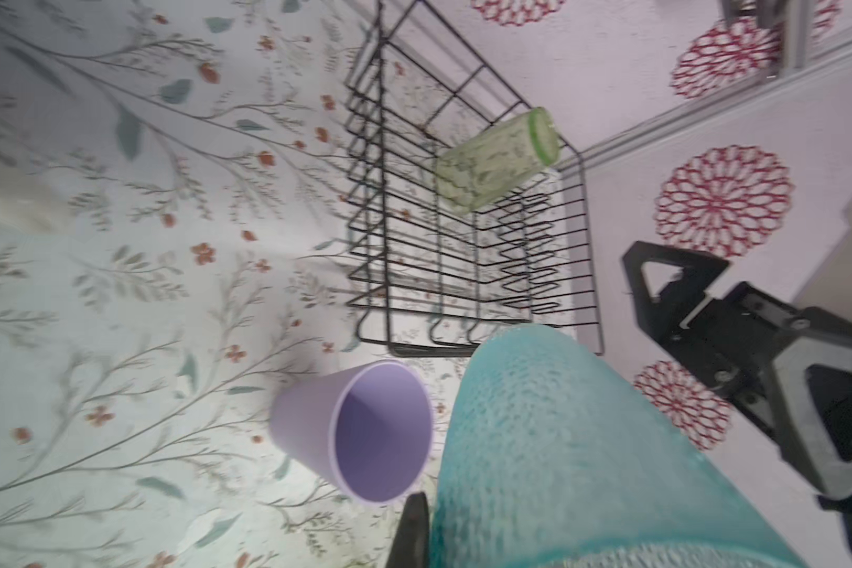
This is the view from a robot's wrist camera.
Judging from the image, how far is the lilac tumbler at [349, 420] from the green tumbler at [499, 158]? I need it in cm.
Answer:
Around 31.2cm.
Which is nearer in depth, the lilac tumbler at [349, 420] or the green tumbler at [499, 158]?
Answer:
The lilac tumbler.
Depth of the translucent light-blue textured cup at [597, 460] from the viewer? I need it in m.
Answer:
Around 0.068m.
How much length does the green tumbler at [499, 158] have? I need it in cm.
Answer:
Around 16.3cm.
